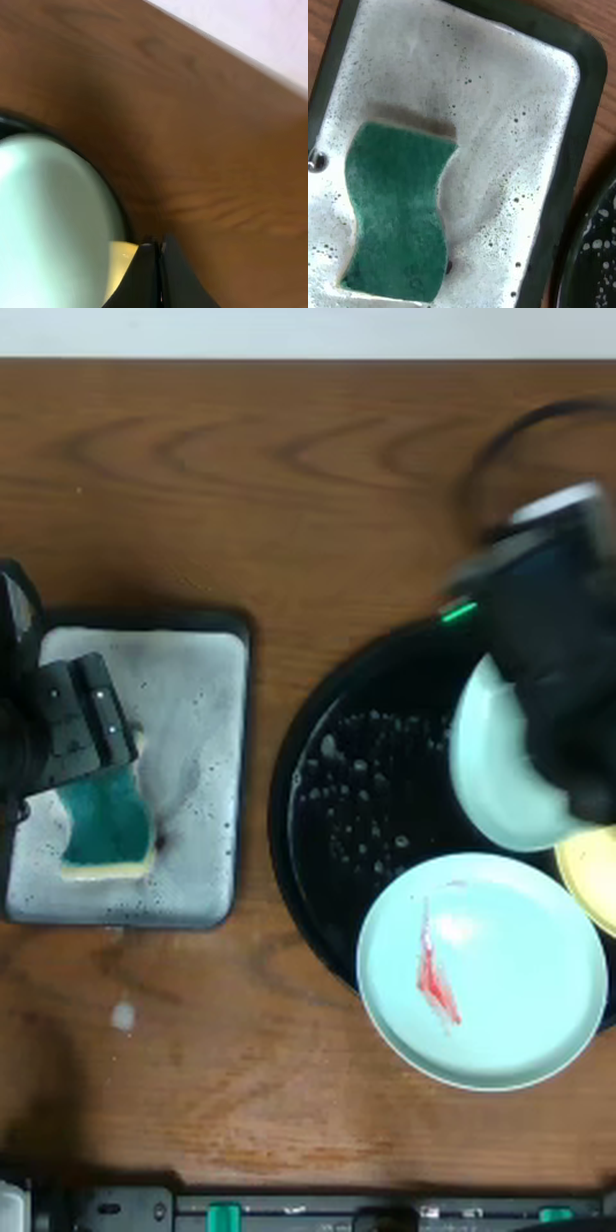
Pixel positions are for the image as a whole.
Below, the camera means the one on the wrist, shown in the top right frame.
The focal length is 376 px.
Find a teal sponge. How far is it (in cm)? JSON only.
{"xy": [398, 212], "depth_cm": 25.2}
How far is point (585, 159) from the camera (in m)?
0.314
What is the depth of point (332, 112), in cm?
25.5
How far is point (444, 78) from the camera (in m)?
0.274
